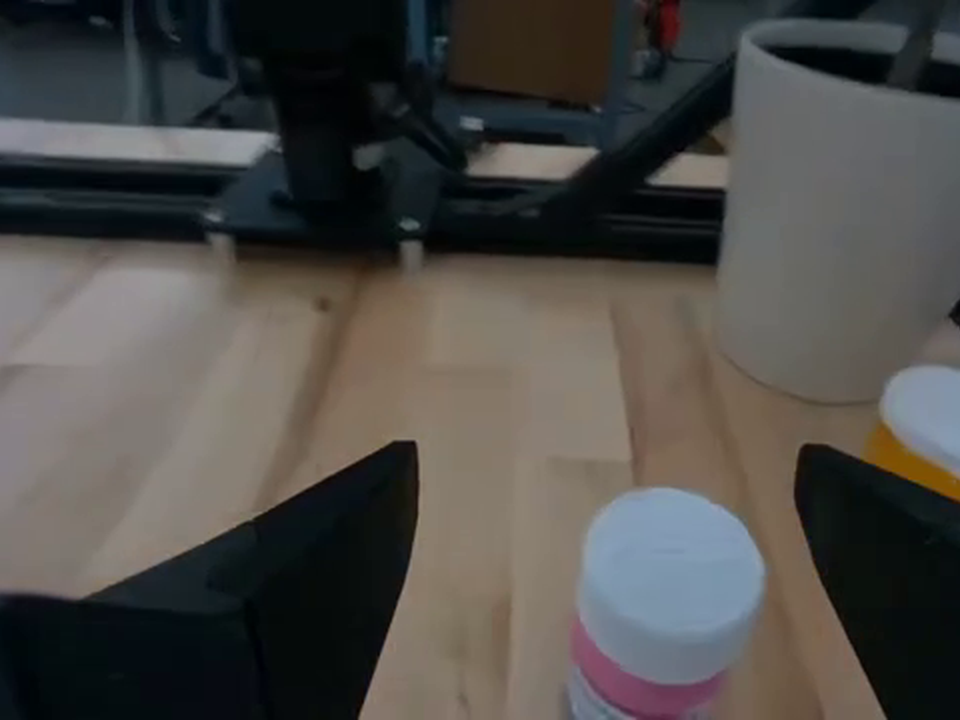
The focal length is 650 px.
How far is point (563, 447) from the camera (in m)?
0.271
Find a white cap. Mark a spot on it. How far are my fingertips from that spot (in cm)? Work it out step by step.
Where the fingertips would meet: at (620, 479), depth ≈ 11.0 cm
White cap: at (673, 567), depth ≈ 13.5 cm
Ahead = object depth − fingertip depth = 13.5 − 11.0 = 2.5 cm
Right of the fingertips ≈ 1.3 cm
Down from the fingertips ≈ 2.3 cm
Distance = √(ahead² + right² + down²) = √(2.5² + 1.3² + 2.3²) = 3.6 cm
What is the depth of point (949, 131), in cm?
21.2
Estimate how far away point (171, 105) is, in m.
2.872
